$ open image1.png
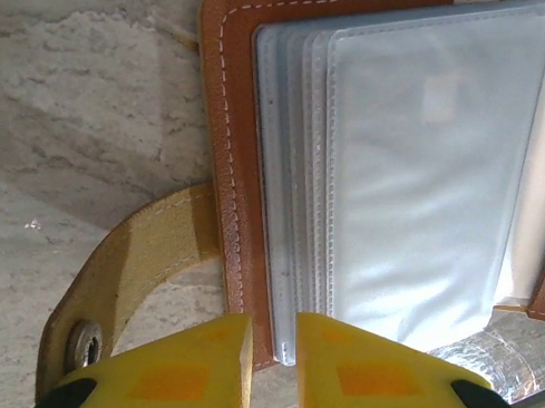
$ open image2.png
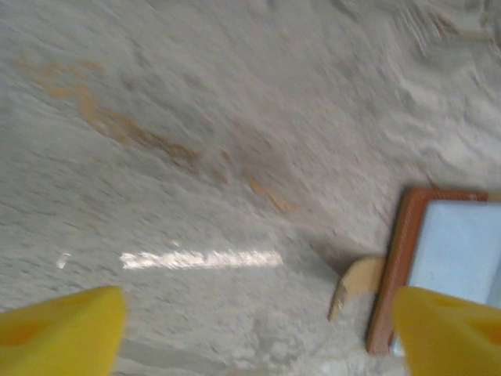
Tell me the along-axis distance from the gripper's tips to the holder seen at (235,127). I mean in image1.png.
0.7 inches.
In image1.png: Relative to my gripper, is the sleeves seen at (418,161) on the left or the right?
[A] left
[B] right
B
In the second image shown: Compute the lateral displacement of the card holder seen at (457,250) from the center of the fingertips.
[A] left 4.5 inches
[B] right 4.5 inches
B
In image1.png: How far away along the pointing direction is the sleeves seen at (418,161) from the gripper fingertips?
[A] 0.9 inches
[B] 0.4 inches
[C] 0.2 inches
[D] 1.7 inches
A
